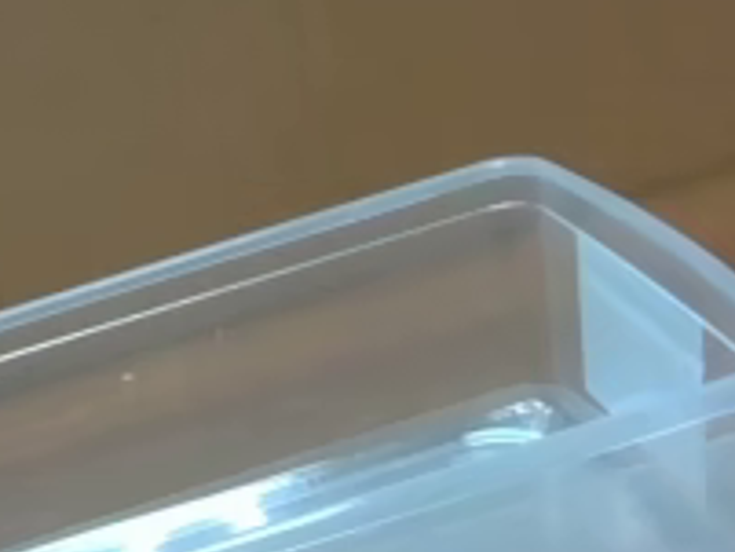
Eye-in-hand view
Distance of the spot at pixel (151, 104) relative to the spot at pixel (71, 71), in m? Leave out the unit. 0.043
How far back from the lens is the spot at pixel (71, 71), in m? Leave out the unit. 0.563
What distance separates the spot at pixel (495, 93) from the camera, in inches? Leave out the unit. 24.8
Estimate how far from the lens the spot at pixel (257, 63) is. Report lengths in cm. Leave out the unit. 59.0
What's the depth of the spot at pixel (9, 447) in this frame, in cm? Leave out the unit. 42.6
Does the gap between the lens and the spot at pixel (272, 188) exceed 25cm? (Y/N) Y
